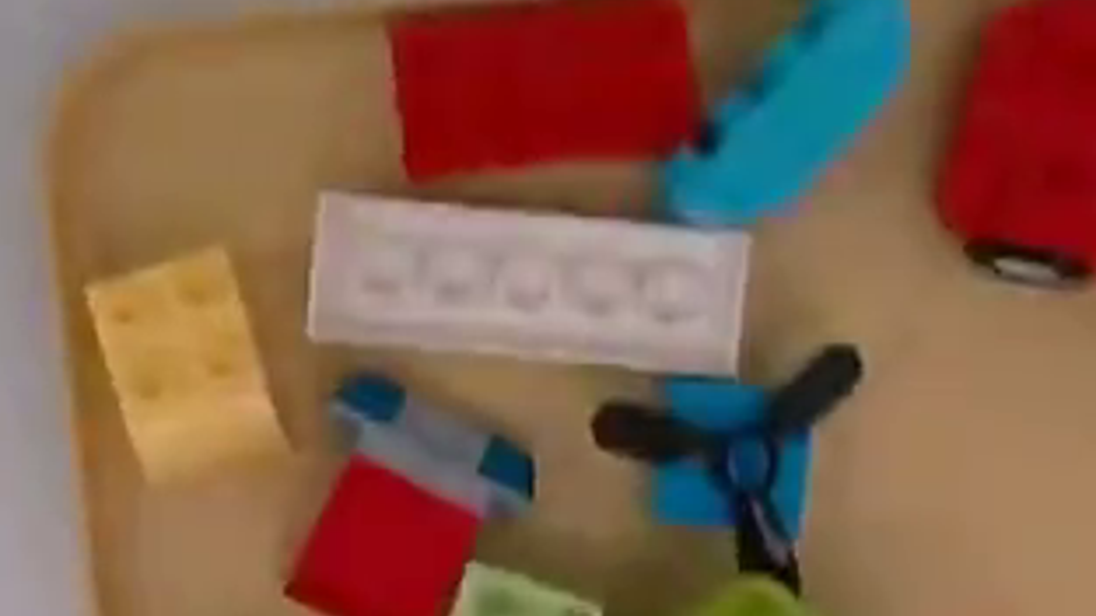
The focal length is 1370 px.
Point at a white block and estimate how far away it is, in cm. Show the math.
Location: (407, 274)
Endpoints: (312, 265), (740, 306)
Size in the image = sqrt((740 - 312)^2 + (306 - 265)^2) = 430 px
Real size ≈ 9.7 cm
Depth = focal length * real size / size in the image = 1370 * 9.7 / 430 = 30.9 cm
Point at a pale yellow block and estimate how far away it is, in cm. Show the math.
Location: (176, 334)
Endpoints: (154, 267), (214, 465)
Size in the image = sqrt((214 - 154)^2 + (465 - 267)^2) = 207 px
Real size ≈ 4.6 cm
Depth = focal length * real size / size in the image = 1370 * 4.6 / 207 = 30.4 cm
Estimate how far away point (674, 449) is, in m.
0.303
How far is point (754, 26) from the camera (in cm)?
31.2
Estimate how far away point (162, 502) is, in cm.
32.1
